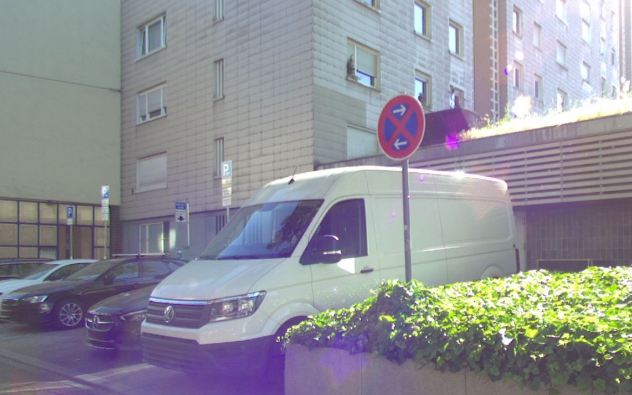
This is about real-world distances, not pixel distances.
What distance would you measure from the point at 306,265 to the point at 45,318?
7.84 metres

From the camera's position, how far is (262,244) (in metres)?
6.49

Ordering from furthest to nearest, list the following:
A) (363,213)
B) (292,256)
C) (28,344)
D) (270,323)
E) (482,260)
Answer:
(28,344)
(482,260)
(363,213)
(292,256)
(270,323)

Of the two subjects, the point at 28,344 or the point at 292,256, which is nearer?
the point at 292,256

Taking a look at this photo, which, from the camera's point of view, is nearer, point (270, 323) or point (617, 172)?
point (270, 323)

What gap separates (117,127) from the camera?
83.9 ft

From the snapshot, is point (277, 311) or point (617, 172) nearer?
point (277, 311)

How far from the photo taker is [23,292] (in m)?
11.9

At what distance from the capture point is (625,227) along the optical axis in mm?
11476

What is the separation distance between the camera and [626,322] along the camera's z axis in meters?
3.37

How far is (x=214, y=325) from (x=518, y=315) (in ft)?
9.73

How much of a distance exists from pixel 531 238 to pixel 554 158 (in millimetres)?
2072

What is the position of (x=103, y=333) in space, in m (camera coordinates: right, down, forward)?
(-2.97, 1.88, 7.89)

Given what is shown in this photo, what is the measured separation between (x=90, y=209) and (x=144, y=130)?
162 inches

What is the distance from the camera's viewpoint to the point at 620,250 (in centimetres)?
1149

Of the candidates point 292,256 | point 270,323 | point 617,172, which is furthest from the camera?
point 617,172

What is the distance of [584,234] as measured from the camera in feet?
39.6

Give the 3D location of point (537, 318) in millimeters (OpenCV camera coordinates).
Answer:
(1606, 850, 3850)

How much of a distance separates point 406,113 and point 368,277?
92.2 inches

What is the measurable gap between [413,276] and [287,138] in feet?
36.1

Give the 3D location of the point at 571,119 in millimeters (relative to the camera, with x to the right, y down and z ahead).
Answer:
(5838, -1731, 12426)

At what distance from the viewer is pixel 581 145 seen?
37.7 feet

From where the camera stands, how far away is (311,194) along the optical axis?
6718 mm
